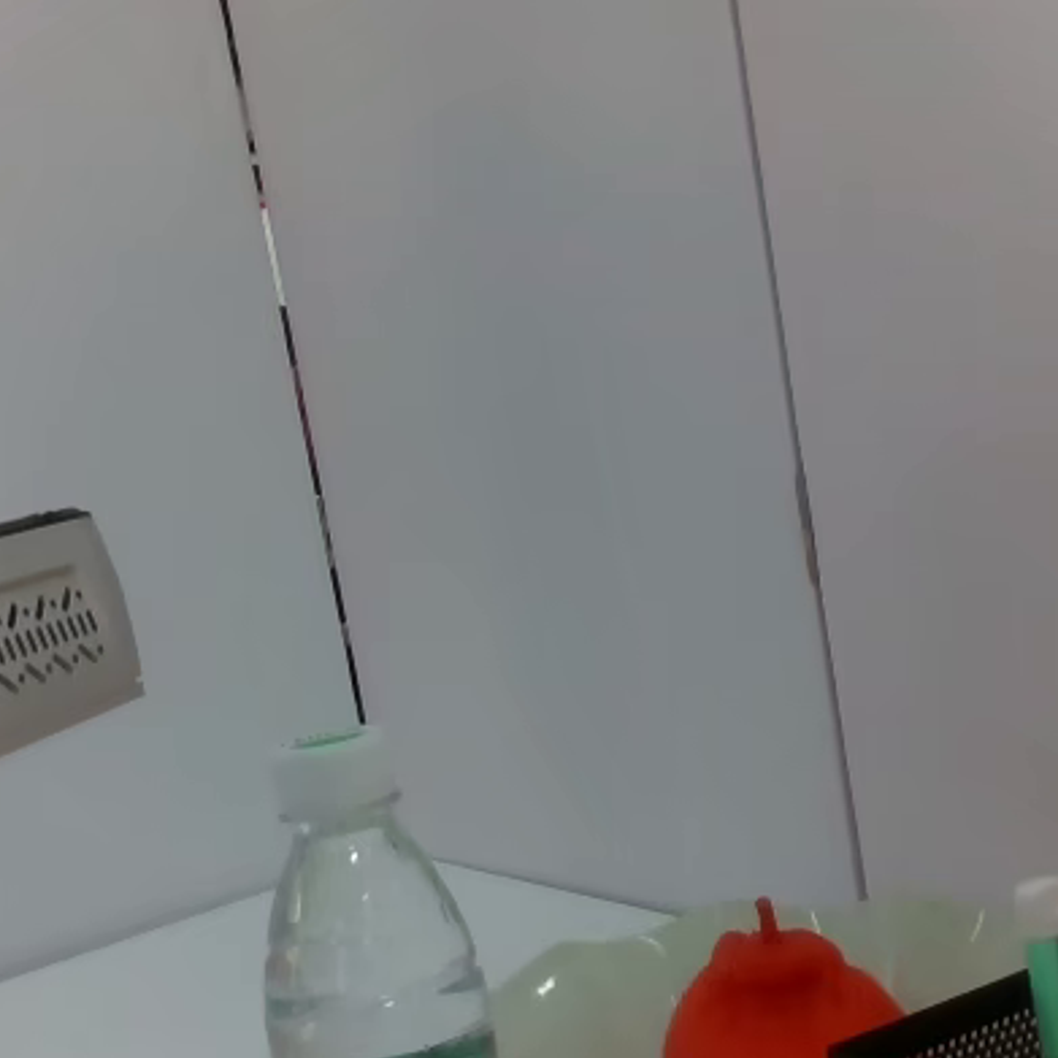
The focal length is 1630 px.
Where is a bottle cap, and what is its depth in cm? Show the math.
Location: (328, 777)
Opposite edges: (276, 790), (391, 761)
Apparent size = √((391 − 276)² + (790 − 761)²) = 119 px
Real size ≈ 3.1 cm
Depth = focal length × real size ÷ apparent size = 1630 × 3.1 ÷ 119 = 42.5 cm
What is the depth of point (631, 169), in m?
0.702
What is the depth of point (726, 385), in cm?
68.5
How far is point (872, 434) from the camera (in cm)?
62.7
